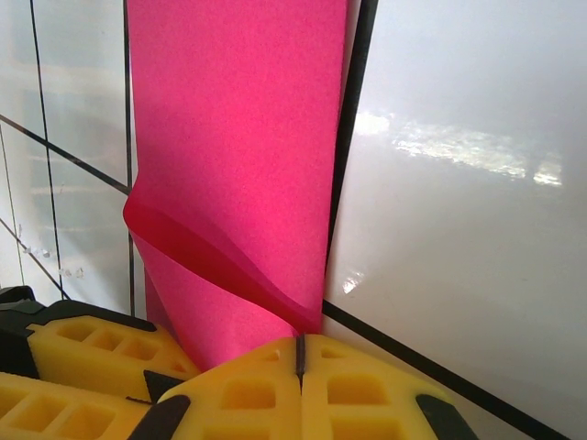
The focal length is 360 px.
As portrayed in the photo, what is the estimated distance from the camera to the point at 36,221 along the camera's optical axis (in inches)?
10.08

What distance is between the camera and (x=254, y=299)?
0.107m

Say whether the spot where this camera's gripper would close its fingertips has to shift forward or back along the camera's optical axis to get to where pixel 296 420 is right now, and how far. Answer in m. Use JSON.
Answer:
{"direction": "back", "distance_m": 0.035}

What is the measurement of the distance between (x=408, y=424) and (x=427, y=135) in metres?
0.050

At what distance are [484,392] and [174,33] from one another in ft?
0.407

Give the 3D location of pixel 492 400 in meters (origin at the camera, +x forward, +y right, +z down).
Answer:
(0.070, 0.039, 0.034)

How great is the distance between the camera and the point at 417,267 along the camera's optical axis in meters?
0.075

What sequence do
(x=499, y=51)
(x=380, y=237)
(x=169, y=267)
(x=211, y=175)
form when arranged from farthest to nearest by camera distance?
(x=169, y=267) > (x=211, y=175) > (x=380, y=237) > (x=499, y=51)

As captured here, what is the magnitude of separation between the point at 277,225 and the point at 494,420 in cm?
6.3

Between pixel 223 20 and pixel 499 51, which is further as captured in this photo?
pixel 223 20

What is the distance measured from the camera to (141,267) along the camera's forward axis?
15.9 centimetres

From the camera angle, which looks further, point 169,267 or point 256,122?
point 169,267

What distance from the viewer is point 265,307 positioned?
0.104 m

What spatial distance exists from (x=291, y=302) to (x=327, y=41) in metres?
0.064

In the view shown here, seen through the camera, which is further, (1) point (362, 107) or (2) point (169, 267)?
(2) point (169, 267)

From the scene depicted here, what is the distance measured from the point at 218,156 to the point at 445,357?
0.256 feet

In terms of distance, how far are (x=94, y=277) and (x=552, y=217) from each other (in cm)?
21.0

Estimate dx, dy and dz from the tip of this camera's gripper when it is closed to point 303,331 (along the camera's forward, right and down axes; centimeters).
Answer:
(0.4, 0.1, -0.5)

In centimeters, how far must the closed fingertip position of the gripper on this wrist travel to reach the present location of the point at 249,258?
3.1

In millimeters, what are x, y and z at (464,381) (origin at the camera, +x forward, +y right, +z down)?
(73, 35, 32)

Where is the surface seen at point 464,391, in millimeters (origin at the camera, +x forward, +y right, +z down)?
(74, 35, 34)

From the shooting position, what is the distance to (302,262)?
9.3 cm

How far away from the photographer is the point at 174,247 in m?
0.131

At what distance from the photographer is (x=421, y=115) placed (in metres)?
0.069

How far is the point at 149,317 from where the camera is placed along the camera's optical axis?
16.2 cm

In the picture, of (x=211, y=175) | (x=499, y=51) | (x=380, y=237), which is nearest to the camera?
(x=499, y=51)

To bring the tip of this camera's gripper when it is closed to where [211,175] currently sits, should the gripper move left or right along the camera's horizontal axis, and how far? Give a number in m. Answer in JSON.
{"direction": "left", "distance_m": 0.027}
